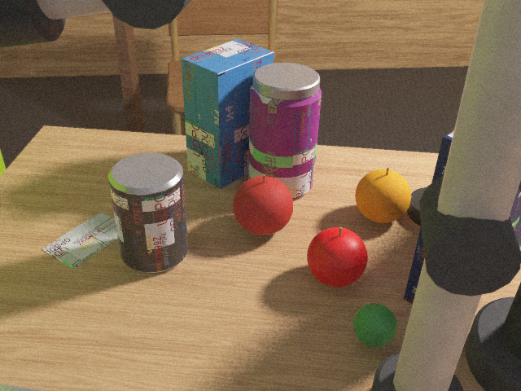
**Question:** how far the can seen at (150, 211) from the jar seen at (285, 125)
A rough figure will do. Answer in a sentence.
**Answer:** distance from the can seen at (150, 211) to the jar seen at (285, 125) is roughly 19 centimeters

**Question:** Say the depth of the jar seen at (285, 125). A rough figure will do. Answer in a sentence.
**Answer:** The picture puts the jar seen at (285, 125) at a depth of 64 centimeters.

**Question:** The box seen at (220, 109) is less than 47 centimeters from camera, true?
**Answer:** no

